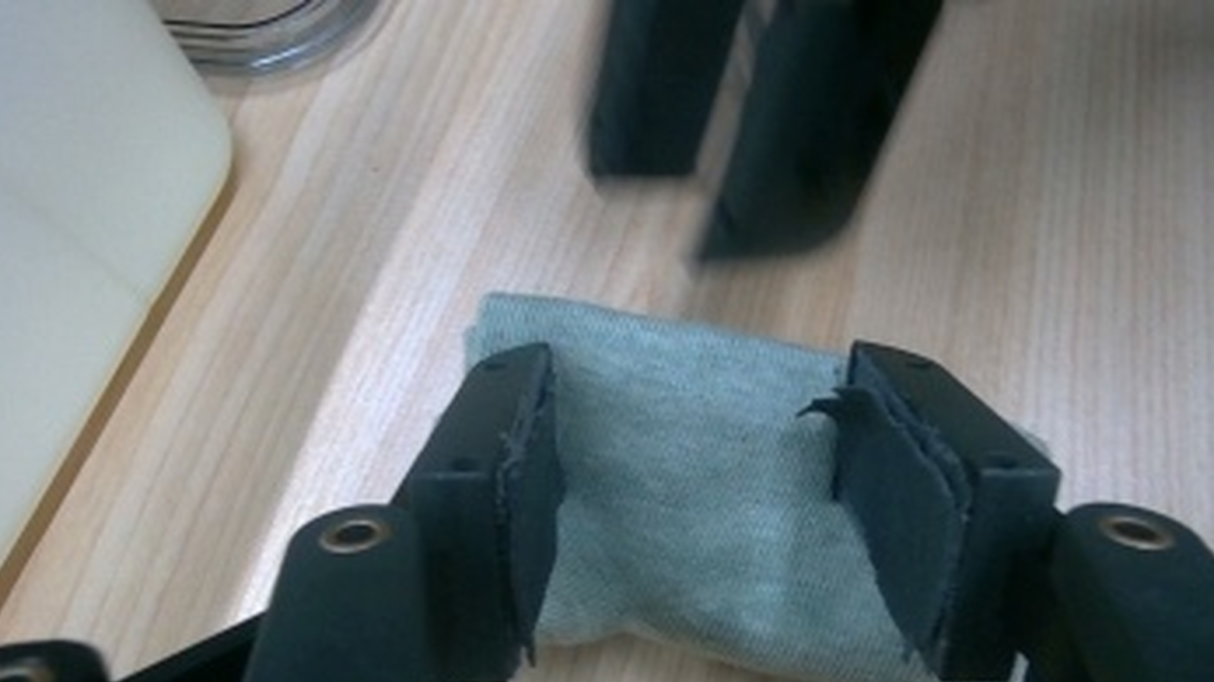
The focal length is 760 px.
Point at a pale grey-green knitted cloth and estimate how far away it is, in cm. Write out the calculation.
Location: (711, 564)
Endpoints: (715, 655), (765, 340)
Apparent span = sqrt((765 - 715)**2 + (655 - 340)**2) = 319 px
Actual span ~ 4.4 cm
Depth = focal length * actual span / apparent span = 760 * 4.4 / 319 = 10.5 cm
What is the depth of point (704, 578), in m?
0.105
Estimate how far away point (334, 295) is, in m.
0.156
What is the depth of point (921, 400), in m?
0.084
